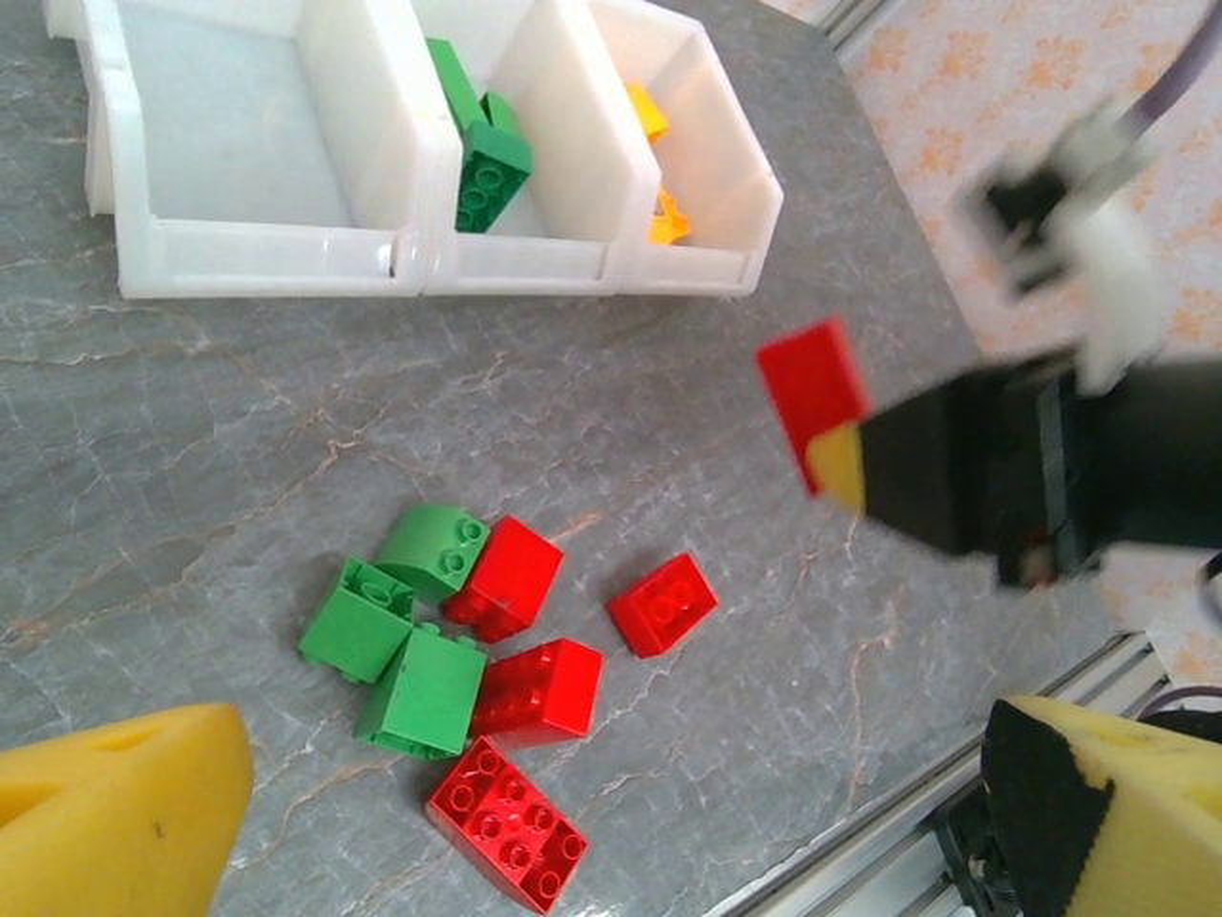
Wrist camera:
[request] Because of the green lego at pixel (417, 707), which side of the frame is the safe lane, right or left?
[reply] Right
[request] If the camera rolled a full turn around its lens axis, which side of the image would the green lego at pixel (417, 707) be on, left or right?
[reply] Left
